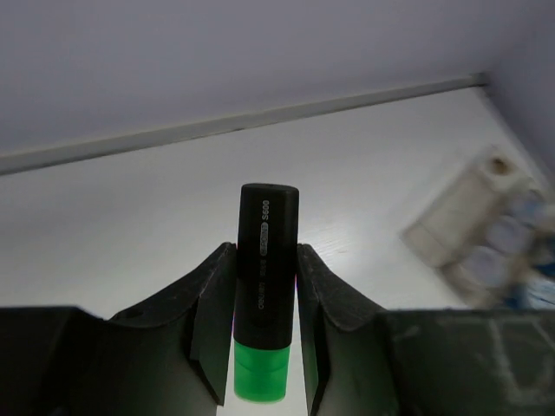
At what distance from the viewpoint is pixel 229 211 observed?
0.498 m

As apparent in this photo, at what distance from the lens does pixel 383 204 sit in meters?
0.561

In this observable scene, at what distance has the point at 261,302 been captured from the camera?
129 mm

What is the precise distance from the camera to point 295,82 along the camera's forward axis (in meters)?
0.578

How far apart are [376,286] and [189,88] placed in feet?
1.328

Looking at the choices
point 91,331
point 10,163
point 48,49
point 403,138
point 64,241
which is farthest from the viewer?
point 403,138

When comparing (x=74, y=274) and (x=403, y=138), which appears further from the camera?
(x=403, y=138)

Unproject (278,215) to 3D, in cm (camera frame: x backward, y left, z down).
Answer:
(-13.7, 0.0, 0.1)

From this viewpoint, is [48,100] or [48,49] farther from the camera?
[48,100]

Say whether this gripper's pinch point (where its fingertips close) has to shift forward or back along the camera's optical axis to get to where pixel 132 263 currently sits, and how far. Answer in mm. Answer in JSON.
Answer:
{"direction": "forward", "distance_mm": 289}

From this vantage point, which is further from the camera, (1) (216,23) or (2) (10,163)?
(2) (10,163)

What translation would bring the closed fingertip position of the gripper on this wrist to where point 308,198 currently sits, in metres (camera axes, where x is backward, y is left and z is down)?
(-0.386, -0.050, -0.040)

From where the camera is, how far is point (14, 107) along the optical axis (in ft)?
1.414

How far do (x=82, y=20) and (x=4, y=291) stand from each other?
323 millimetres

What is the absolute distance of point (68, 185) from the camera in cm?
46.5

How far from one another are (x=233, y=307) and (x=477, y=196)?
65.1 cm

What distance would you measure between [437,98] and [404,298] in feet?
1.462

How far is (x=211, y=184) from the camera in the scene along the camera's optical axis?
0.510 m

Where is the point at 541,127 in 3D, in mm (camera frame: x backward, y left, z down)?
(-684, -534, -174)

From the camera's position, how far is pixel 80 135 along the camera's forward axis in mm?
512

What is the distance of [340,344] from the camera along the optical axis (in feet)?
0.105

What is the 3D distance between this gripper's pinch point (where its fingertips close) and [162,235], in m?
0.349

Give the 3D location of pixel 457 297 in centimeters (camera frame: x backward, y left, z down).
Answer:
(-51.6, -27.2, 13.0)

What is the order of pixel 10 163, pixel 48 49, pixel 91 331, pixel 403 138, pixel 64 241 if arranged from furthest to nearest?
pixel 403 138
pixel 10 163
pixel 64 241
pixel 48 49
pixel 91 331

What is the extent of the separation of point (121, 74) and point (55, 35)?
0.084 m

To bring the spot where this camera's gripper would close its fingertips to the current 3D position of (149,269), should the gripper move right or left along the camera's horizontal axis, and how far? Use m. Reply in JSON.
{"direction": "left", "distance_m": 0.164}

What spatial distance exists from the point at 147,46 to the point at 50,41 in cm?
10.3
